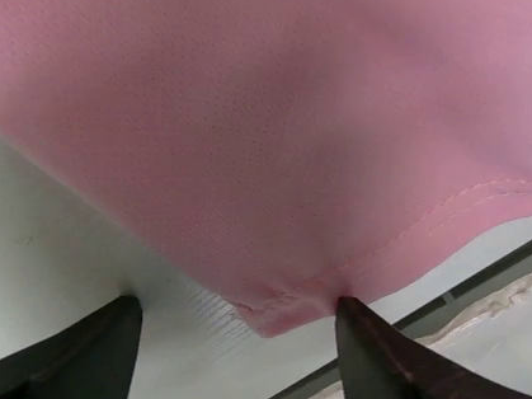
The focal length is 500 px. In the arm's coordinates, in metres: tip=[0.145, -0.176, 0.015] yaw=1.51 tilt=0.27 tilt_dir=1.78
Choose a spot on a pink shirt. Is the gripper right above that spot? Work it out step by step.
Pink shirt: at (277, 107)
Where the gripper would land: (235, 306)
Gap right in the picture ≈ 0.011 m
Gap up in the picture ≈ 0.065 m
Picture right, in the arm's axes = (cos(yaw), sin(yaw)) = (cos(1.51), sin(1.51)) = (0.061, 0.998)
Picture up, in the arm's axes = (-sin(yaw), cos(yaw)) = (-0.998, 0.061)
Move = gap right × picture right + gap up × picture up = 0.011 × (0.061, 0.998) + 0.065 × (-0.998, 0.061) = (-0.064, 0.015) m
New position = tip + move = (0.145, -0.176) + (-0.064, 0.015) = (0.081, -0.161) m
Distance to move = √((-0.064)² + 0.015²) = 0.066 m
Lined up (within 0.02 m)? 0.066 ≥ 0.02, so no
